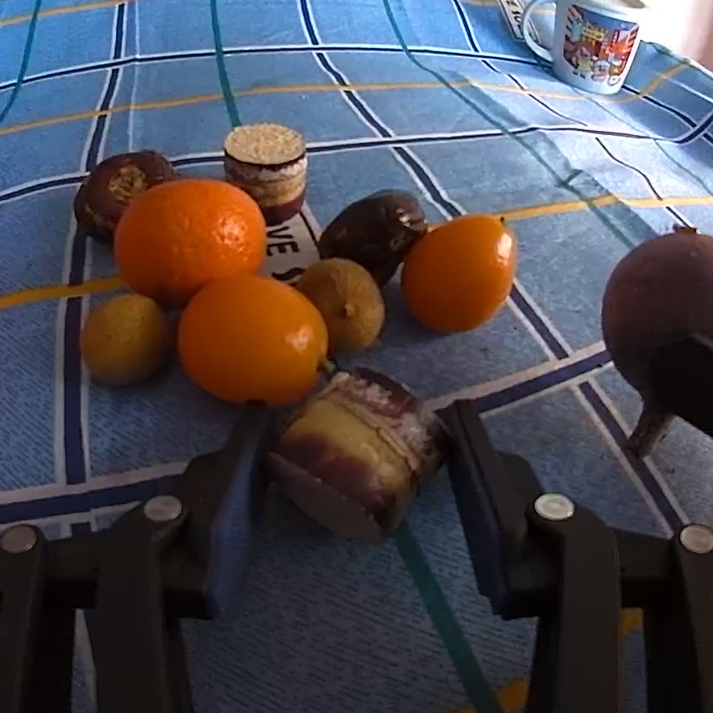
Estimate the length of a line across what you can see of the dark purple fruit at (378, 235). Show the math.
Actual span ≈ 2.4 cm
Endpoints: (344, 209), (404, 255)
Span in the image = sqrt((404 - 344)^2 + (255 - 209)^2) = 76 px
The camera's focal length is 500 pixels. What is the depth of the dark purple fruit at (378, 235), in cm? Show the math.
Distance = focal length * actual span / span in the image = 500 * 2.4 / 76 = 15.8 cm
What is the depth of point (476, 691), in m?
0.081
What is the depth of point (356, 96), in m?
0.302
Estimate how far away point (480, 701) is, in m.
0.079
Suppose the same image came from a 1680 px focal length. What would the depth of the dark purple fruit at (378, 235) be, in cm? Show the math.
Distance = focal length * actual span / span in the image = 1680 * 2.4 / 76 = 53.1 cm
